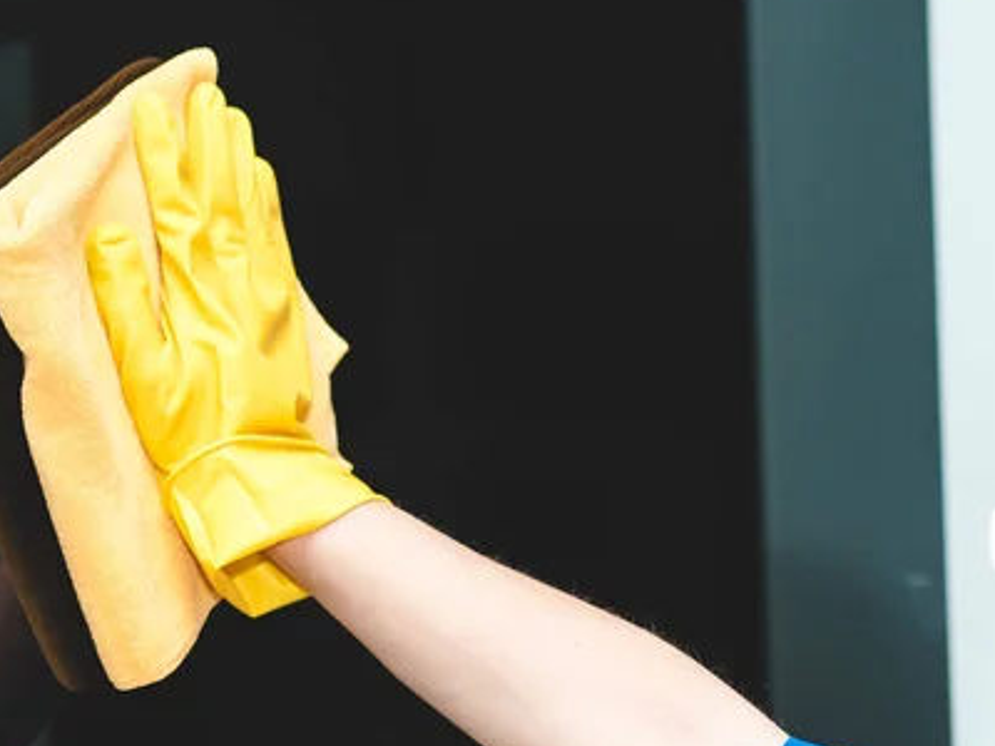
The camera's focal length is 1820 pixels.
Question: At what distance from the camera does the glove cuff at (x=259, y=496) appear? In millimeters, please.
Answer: 795 mm or so.

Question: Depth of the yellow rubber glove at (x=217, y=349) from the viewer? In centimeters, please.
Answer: Roughly 80.4 cm.

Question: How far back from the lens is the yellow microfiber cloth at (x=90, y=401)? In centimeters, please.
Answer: That's 77.1 cm.

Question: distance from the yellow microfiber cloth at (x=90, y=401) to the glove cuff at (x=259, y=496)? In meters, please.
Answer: Around 0.086 m, point to point.

